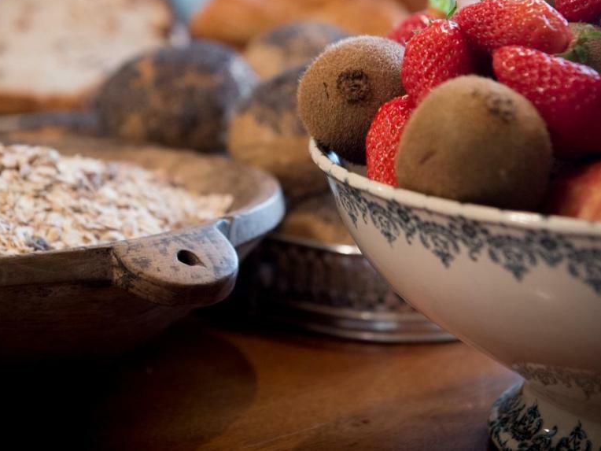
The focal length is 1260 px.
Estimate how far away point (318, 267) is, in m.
0.59
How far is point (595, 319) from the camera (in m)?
0.39
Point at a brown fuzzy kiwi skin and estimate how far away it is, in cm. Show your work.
Pixel: (477, 145)
Opposite edges: (404, 133), (551, 161)
Size in the image = √((551 - 404)² + (161 - 133)²) = 150 px
Physical size ≈ 4.7 cm
Distance from the camera = focal length × physical size / size in the image = 1260 × 4.7 / 150 = 39.5 cm
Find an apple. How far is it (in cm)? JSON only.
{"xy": [593, 194], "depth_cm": 40.4}
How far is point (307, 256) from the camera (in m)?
0.59
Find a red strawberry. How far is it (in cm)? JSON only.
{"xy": [563, 98], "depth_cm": 41.1}
